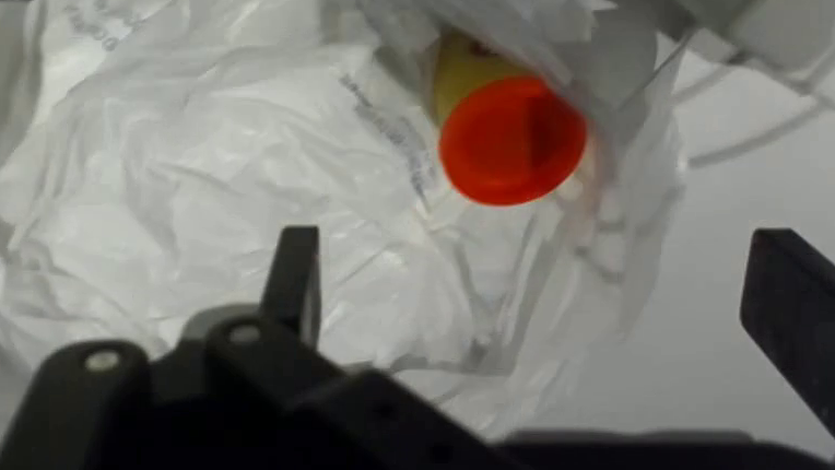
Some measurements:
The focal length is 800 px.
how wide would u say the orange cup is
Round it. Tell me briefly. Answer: Somewhere near 6 centimeters.
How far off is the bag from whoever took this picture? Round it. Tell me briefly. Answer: It's roughly 32 centimeters from the lens.
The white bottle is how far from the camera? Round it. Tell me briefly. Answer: Approximately 26 centimeters.
